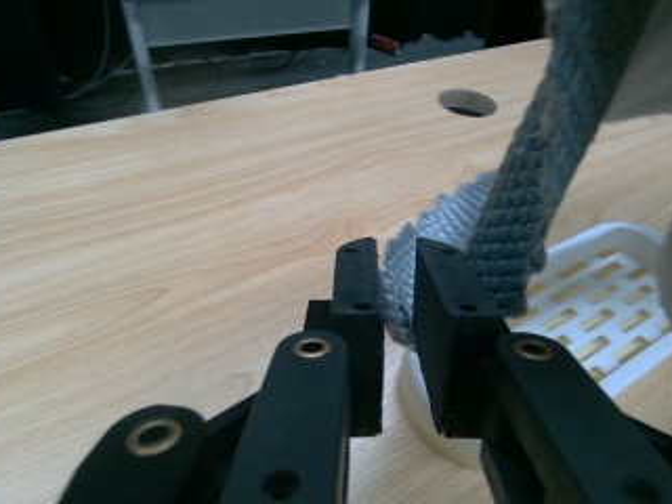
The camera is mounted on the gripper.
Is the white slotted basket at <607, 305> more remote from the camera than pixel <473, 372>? yes
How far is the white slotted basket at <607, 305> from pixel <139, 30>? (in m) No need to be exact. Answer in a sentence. Between the white slotted basket at <607, 305> and pixel <139, 30>, the distance is 1.43m.
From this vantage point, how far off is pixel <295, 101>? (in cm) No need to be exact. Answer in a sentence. The camera sees pixel <295, 101> at a depth of 36cm.
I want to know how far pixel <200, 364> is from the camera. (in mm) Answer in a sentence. Pixel <200, 364> sits 194mm from the camera.
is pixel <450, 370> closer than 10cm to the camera yes
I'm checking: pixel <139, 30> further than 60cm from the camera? yes
